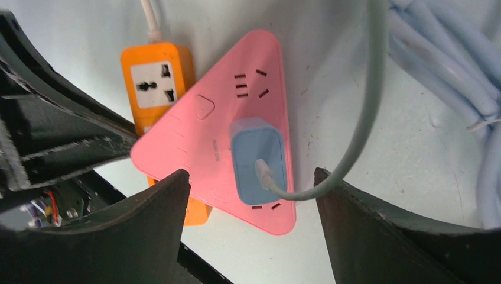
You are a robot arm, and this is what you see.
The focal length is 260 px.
**Question:** For the orange socket block seen at 157,64 to reach the plug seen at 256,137, which depth direction relative to the camera is needed: farther or closer?
A) closer
B) farther
**Answer:** A)

**Question:** Should the robot move its gripper left or right to get away from the orange socket block seen at 157,64?
A) right
B) left
**Answer:** A)

**Question:** left or right: which way does the orange socket block seen at 157,64 go to reach the pink triangular power strip?
A) left
B) right
**Answer:** B)

**Question:** The plug is the destination. Which way should the orange socket block seen at 157,64 be pushed: left or right?
A) left
B) right
**Answer:** B)

**Question:** Which is it in the photo: is the pink triangular power strip up or down from the plug?
A) up
B) down
**Answer:** A)

**Question:** do the fingertips undershoot the pink triangular power strip when the gripper goes 0.034 m forward?
A) No
B) Yes
**Answer:** B)

